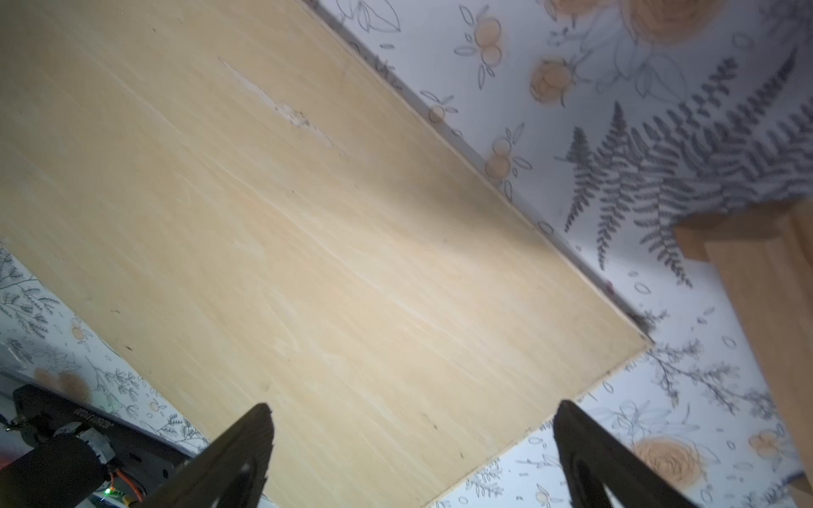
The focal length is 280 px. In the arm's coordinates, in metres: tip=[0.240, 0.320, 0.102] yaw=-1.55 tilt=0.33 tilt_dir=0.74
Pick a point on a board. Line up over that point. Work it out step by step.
Board: pixel (285, 220)
Spot straight below the gripper: (442, 313)
Gap right in the picture ~ -0.103 m
Gap up in the picture ~ 0.051 m
Picture right, in the arm's axes = (cos(yaw), sin(yaw)) = (cos(-1.55), sin(-1.55)) = (0.021, -1.000)
Picture up, in the arm's axes = (-sin(yaw), cos(yaw)) = (1.000, 0.021)
Move = gap right * picture right + gap up * picture up = -0.103 * (0.021, -1.000) + 0.051 * (1.000, 0.021) = (0.049, 0.104) m
Goal = tip + move = (0.240, 0.320) + (0.049, 0.104) = (0.289, 0.424) m
Distance to move = sqrt(0.049**2 + 0.104**2) = 0.115 m
Already lined up (within 0.02 m)? 0.115 >= 0.02, so no
